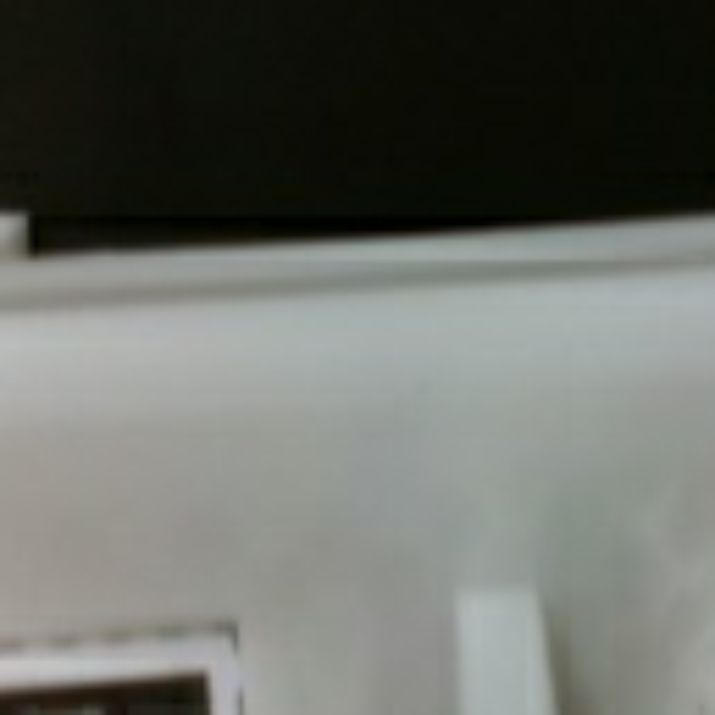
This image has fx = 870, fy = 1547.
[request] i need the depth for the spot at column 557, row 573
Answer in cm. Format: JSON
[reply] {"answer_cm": 10.6}
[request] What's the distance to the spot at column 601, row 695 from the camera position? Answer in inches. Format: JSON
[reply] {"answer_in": 4.3}
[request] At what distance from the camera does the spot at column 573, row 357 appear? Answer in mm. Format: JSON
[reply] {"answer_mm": 100}
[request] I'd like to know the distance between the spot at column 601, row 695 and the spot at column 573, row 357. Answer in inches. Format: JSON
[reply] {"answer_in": 1.1}
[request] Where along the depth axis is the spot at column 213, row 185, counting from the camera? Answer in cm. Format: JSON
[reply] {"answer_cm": 14.1}
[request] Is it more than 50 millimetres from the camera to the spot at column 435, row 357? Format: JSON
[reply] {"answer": true}
